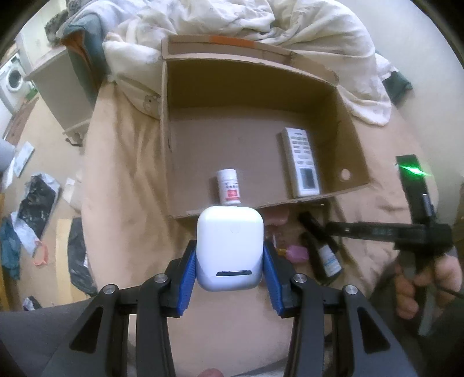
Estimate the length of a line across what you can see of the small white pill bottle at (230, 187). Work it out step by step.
Actual size ≈ 2.7 cm
Opposite edges: (218, 189), (238, 186)
Apparent size = √((238 - 218)² + (189 - 186)²) = 20 px
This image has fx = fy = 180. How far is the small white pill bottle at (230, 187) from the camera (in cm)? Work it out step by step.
Distance = focal length · actual size / apparent size = 180 · 2.7 / 20 = 24.3 cm
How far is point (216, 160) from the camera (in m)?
0.262
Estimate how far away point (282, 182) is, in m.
0.280
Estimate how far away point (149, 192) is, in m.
0.239
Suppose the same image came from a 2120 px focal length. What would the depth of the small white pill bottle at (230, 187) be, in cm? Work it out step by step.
Distance = focal length · actual size / apparent size = 2120 · 2.7 / 20 = 286.2 cm
